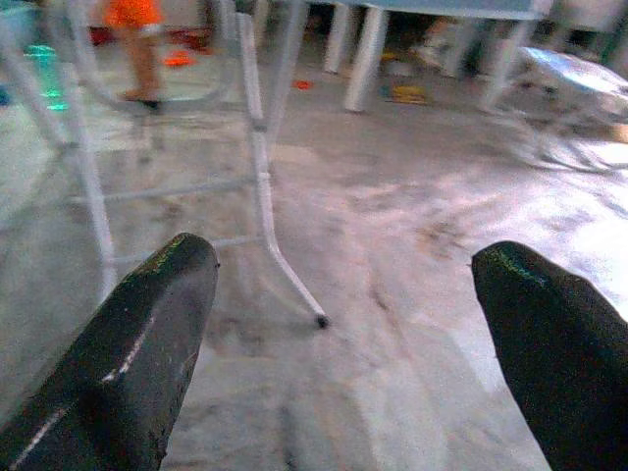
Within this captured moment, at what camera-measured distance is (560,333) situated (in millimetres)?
70

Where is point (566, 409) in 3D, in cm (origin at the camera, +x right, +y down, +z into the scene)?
(4.3, 3.0, 6.9)

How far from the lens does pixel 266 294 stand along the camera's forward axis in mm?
903

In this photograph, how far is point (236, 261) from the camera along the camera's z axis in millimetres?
960

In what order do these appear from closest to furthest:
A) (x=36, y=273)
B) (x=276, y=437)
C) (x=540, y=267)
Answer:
(x=540, y=267)
(x=276, y=437)
(x=36, y=273)

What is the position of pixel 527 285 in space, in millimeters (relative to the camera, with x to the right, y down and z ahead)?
(42, 10, 79)

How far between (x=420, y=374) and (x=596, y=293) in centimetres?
78.1

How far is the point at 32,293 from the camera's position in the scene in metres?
0.862

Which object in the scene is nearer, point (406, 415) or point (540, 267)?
point (540, 267)

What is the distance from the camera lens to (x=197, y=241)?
96 millimetres

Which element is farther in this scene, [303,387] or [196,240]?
[303,387]

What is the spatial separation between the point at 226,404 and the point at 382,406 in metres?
0.283

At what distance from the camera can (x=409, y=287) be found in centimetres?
94.3

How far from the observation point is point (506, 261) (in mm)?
88

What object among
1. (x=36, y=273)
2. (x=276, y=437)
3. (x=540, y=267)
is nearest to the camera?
(x=540, y=267)

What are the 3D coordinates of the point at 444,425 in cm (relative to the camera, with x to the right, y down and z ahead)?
(23.4, 34.4, 71.9)

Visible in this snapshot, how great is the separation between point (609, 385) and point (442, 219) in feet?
3.704

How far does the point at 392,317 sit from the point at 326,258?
21.5 centimetres

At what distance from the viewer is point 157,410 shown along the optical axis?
0.222 feet

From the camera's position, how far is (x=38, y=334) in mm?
810

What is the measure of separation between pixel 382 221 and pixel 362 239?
10.2cm

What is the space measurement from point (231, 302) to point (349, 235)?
1.164 ft
